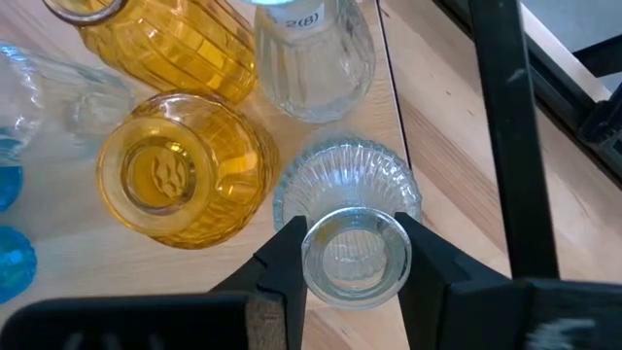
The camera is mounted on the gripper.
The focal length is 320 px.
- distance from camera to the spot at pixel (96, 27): 0.108 meters.
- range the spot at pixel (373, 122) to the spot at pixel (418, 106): 0.061 meters.
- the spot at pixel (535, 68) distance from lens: 0.226 meters.
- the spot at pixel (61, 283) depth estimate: 0.234 meters.
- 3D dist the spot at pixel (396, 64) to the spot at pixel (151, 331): 0.247 meters.
